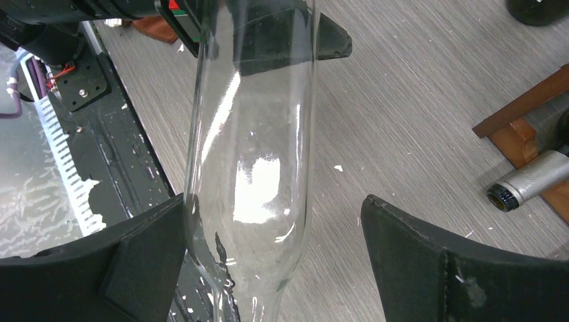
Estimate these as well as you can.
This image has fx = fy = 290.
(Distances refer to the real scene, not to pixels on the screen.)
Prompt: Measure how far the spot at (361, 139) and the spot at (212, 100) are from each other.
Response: About 10.2 inches.

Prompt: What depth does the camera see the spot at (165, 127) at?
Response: About 15.4 inches.

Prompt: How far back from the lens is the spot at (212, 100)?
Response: About 4.6 inches.

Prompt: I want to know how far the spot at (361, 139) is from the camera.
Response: About 13.6 inches.

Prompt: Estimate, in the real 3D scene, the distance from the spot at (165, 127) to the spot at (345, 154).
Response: About 9.4 inches.

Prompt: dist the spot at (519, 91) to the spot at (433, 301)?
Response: About 14.2 inches.

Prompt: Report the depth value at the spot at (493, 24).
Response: About 13.7 inches.

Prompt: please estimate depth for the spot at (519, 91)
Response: About 12.9 inches.

